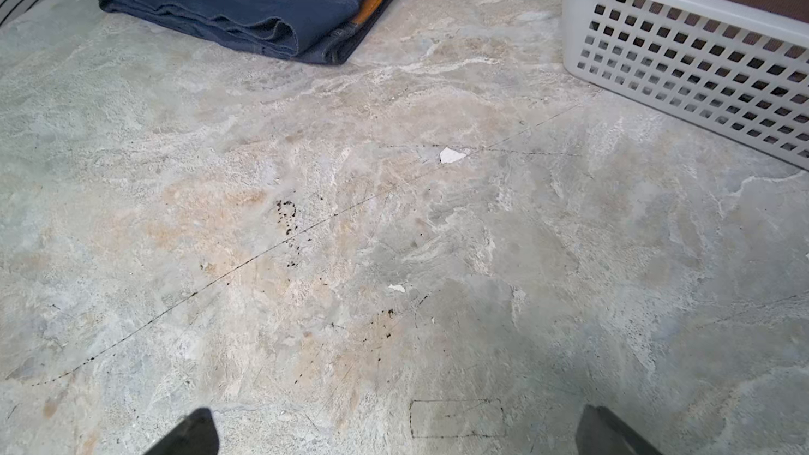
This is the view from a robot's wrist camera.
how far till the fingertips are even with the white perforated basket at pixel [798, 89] Around 0.165 m to go.
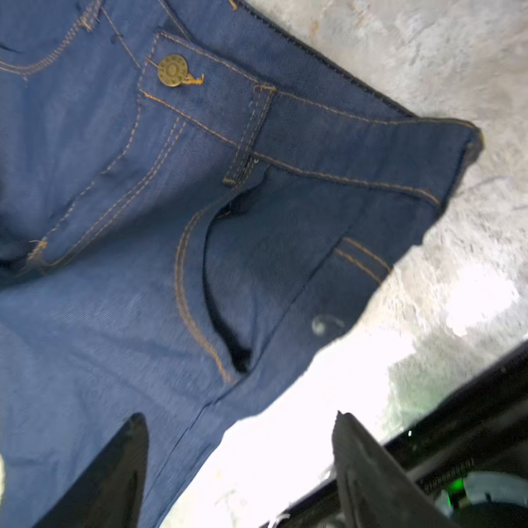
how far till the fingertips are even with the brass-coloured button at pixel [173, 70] Around 0.175 m to go.
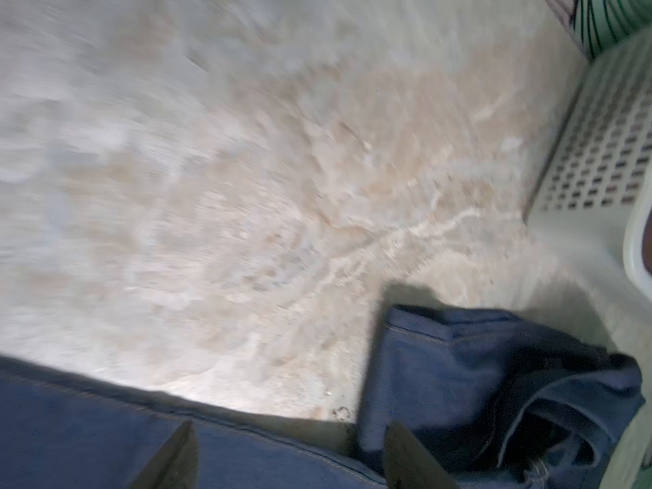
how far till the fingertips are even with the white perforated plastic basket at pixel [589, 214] Around 0.184 m to go.
